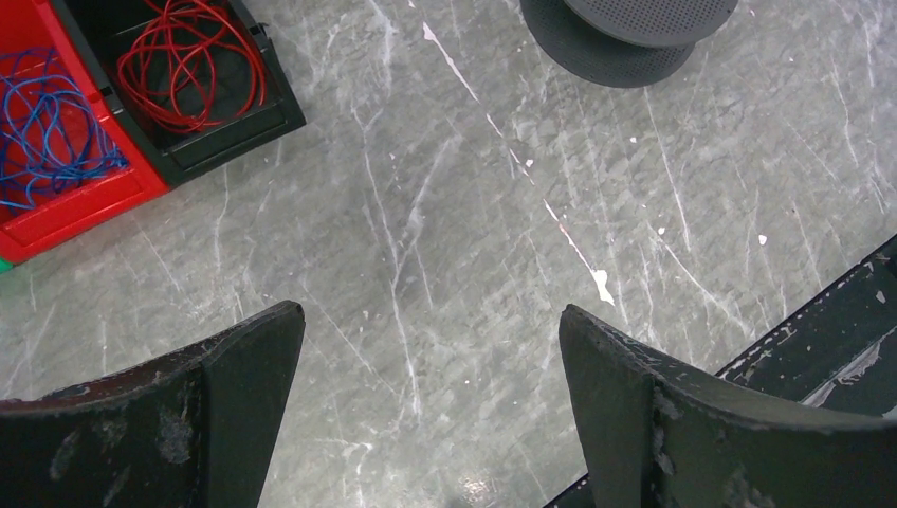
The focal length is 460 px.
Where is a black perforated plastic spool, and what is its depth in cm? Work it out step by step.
Location: (618, 64)
Edges: (527, 23), (672, 73)
Apparent span = √((672 − 527)² + (73 − 23)²) = 153 px
Actual span ≈ 16.0 cm
Distance = focal length × actual span / apparent span = 460 × 16.0 / 153 = 48.1 cm
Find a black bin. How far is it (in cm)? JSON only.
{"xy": [104, 23], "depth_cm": 38.4}
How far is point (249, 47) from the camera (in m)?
0.369
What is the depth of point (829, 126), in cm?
48.6
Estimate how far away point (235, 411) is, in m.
0.103
